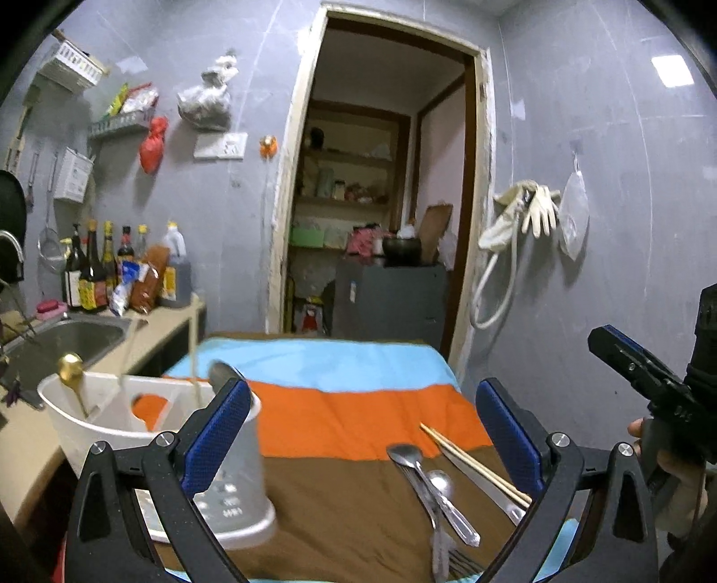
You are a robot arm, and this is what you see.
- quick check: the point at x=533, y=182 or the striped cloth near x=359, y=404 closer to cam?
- The striped cloth near x=359, y=404 is the nearer one.
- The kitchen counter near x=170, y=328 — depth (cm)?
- 55.0 cm from the camera.
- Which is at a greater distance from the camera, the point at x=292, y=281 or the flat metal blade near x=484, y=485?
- The point at x=292, y=281, I'd say.
